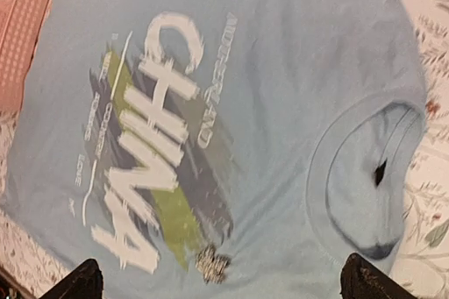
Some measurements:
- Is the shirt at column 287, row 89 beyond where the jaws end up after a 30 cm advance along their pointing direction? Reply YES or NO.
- NO
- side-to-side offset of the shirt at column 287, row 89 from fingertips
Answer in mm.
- right: 69 mm
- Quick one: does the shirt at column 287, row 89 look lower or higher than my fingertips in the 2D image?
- higher
